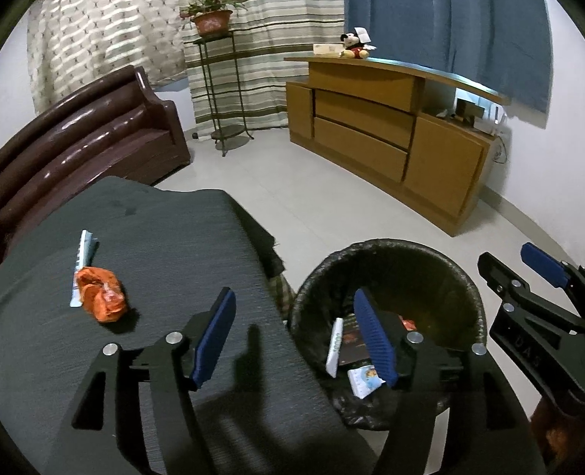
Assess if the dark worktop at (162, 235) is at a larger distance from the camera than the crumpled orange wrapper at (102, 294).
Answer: yes
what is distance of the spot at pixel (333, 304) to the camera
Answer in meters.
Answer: about 0.329 m
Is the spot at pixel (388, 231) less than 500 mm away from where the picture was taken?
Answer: no
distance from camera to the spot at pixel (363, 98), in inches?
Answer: about 36.5 in
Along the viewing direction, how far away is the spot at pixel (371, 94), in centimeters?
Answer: about 87.4 cm
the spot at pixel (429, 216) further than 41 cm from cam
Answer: yes
